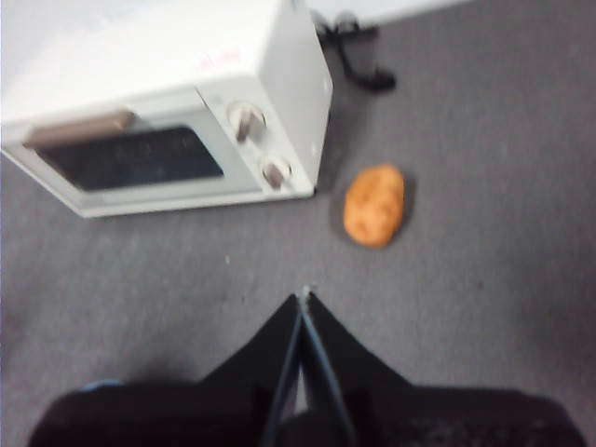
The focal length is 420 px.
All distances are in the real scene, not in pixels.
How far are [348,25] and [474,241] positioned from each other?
48.4cm

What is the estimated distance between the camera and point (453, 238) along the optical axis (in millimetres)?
442

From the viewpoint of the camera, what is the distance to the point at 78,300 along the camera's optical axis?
558mm

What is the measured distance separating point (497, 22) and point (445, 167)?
283mm

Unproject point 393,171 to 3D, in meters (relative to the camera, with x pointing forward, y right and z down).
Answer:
(0.463, 0.097, -0.055)

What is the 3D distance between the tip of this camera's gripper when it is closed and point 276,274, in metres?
0.355

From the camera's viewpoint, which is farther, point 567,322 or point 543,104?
point 543,104

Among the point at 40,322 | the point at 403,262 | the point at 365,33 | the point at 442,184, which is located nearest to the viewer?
the point at 403,262

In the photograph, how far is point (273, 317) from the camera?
11.1cm

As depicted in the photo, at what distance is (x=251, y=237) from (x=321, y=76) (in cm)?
23.2

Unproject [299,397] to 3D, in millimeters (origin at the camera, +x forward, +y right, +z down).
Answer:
(393, -6, 164)

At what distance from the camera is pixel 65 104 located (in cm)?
43.9

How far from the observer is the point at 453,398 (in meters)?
0.057

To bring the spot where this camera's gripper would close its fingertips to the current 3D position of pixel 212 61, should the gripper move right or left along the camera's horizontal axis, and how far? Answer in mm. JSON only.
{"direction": "left", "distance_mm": 86}

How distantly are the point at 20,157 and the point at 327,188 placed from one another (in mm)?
388

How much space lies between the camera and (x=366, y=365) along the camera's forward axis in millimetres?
87

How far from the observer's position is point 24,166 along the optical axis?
54.5cm

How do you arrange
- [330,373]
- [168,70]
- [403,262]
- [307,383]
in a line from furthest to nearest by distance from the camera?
1. [403,262]
2. [168,70]
3. [307,383]
4. [330,373]

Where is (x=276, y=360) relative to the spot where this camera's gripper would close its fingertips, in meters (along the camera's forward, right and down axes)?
(-0.046, -0.006, 0.003)

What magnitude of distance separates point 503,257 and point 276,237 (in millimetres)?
253

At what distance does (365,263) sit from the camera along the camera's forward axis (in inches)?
18.05

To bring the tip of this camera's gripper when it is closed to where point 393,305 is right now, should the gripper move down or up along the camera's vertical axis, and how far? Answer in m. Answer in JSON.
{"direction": "down", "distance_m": 0.058}

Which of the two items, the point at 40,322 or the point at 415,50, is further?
the point at 415,50

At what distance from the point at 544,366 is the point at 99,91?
48.8 centimetres

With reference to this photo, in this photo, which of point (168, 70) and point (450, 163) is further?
point (450, 163)

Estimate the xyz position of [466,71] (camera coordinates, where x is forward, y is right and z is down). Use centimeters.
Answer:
(58.2, 22.1, -20.8)

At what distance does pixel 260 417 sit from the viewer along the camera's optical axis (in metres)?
0.065
